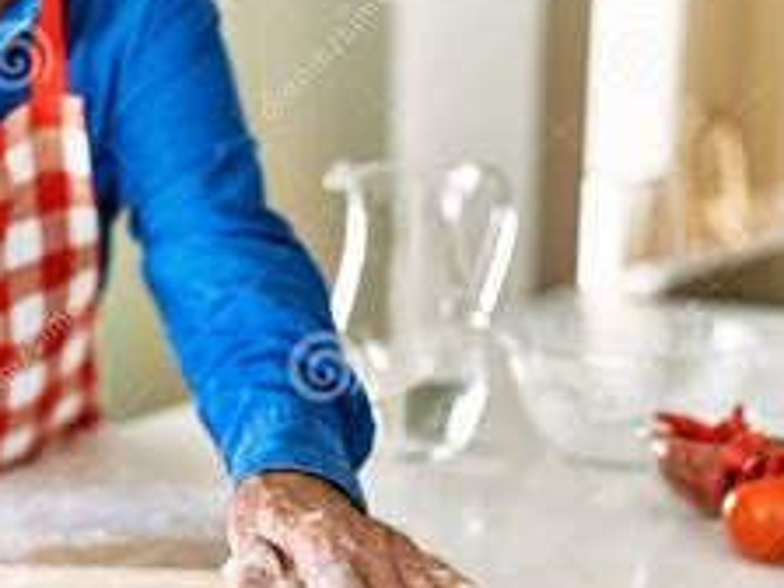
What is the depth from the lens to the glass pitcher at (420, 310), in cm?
148.1
